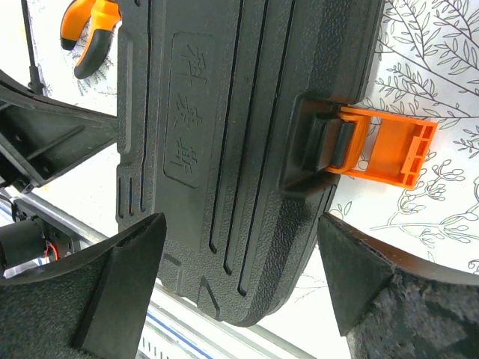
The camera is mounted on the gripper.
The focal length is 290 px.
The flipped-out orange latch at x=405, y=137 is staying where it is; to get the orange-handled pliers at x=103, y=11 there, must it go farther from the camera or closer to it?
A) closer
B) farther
A
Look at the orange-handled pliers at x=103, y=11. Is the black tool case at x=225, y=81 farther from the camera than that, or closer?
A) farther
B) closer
B
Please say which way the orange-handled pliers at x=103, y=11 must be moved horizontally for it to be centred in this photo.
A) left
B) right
B
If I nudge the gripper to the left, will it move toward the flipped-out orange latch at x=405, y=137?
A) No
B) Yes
A
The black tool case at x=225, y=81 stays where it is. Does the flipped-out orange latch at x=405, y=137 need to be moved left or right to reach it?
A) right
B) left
B
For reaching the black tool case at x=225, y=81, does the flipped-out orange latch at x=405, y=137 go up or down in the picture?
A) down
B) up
B
